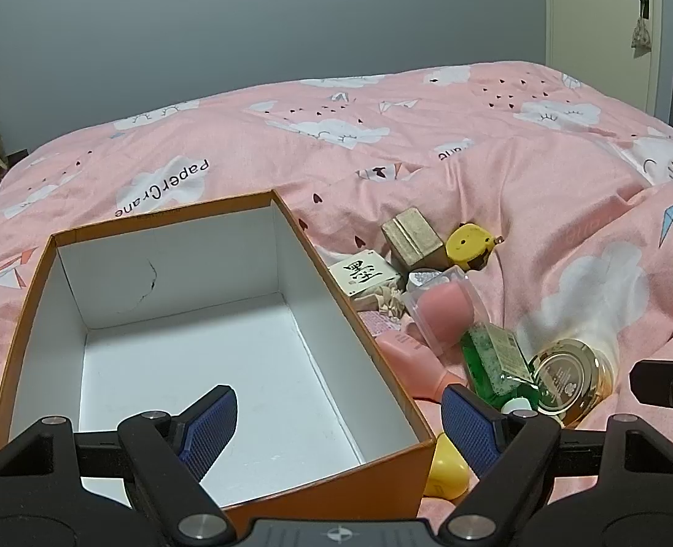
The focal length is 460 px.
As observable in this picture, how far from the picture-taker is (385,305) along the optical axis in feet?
1.392

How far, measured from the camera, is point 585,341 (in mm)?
324

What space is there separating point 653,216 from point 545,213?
0.104 m

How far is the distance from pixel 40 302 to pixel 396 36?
224.3cm

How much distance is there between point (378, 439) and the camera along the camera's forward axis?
0.251m

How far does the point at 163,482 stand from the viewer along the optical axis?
0.073 m

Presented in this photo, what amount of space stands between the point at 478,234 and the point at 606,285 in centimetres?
15.4

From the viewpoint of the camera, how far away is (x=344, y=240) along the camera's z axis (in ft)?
1.669

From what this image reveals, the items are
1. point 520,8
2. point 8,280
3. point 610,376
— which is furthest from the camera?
point 520,8

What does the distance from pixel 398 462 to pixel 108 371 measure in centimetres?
28.8

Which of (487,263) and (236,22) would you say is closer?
(487,263)

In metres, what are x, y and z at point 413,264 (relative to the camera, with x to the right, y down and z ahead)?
(0.072, -0.008, 0.427)

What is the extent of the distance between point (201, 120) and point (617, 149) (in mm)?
664

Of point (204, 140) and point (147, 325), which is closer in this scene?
point (147, 325)

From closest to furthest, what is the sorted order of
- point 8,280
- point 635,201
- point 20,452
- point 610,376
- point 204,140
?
point 20,452 < point 610,376 < point 635,201 < point 8,280 < point 204,140

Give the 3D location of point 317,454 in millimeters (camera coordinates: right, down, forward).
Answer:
(-13, 126, 303)

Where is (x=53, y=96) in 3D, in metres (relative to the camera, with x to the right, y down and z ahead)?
(-1.299, -0.824, 1.700)

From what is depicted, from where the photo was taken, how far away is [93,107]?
179.8cm

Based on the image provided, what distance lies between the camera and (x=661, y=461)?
6.8 cm

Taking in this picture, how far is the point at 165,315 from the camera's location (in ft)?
1.374

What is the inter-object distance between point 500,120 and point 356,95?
1.330 ft

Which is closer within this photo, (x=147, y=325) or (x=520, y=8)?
(x=147, y=325)

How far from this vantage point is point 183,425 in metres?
0.105
